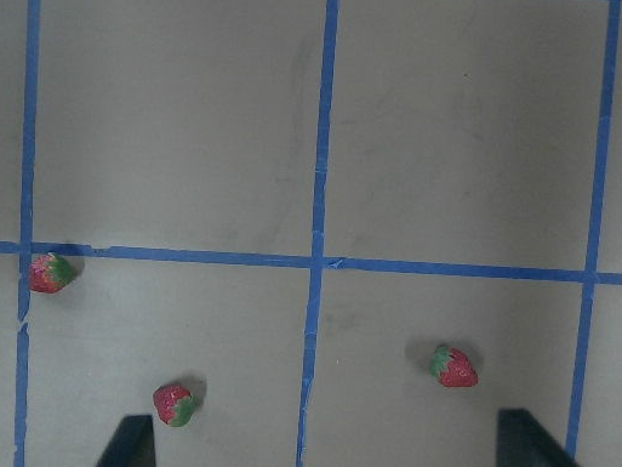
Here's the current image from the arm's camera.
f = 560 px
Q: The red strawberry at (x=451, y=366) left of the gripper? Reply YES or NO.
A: NO.
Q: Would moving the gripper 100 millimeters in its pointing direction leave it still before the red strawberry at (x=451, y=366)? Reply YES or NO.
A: YES.
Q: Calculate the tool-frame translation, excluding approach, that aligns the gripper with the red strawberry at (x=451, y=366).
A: Right by 124 millimeters; down by 89 millimeters.
